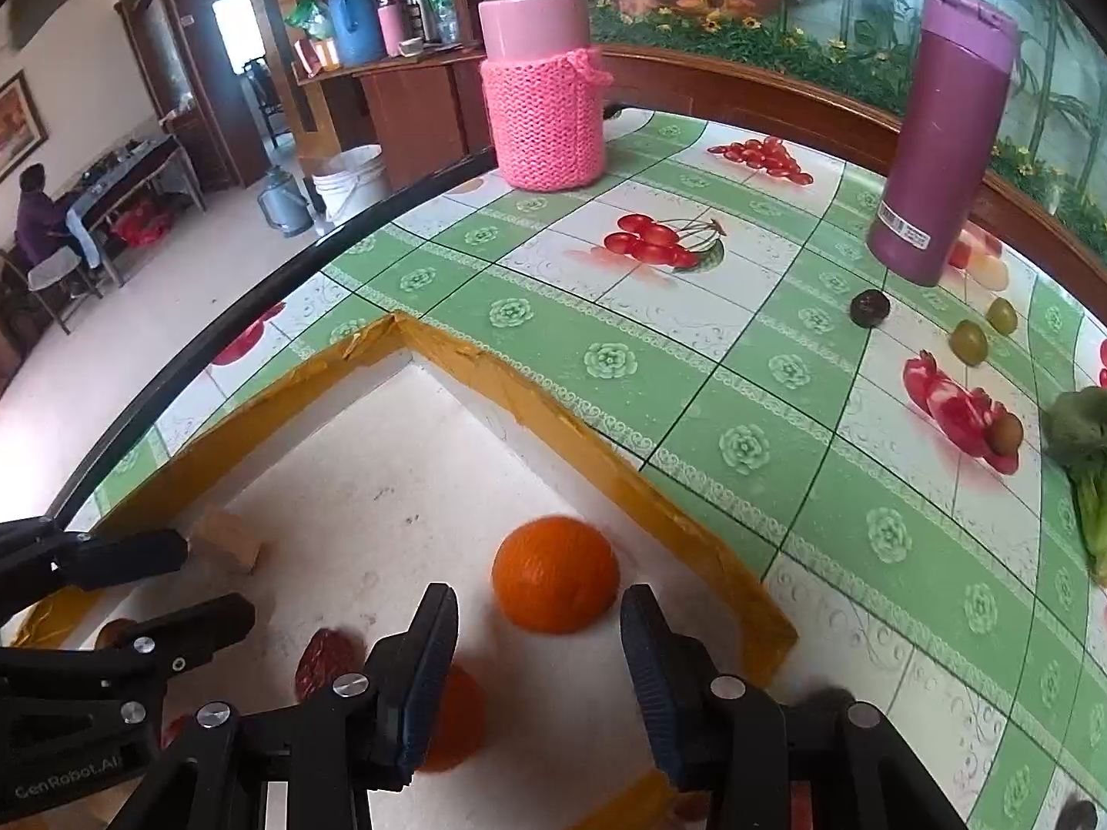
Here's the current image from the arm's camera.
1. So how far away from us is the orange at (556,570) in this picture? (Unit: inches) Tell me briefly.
Approximately 4.8 inches.
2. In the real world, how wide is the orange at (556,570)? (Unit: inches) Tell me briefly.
Approximately 1.4 inches.
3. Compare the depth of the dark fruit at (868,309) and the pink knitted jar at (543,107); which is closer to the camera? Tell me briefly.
The closer one is the dark fruit.
